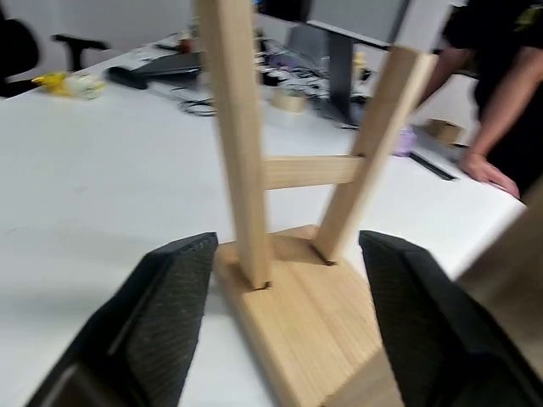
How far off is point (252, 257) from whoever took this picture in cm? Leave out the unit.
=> 21.0
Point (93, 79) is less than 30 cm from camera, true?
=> No.
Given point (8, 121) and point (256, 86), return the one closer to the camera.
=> point (256, 86)
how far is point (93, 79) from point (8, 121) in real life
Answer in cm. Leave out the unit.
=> 18.5
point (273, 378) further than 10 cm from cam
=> Yes.
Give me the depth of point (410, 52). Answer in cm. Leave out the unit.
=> 20.4
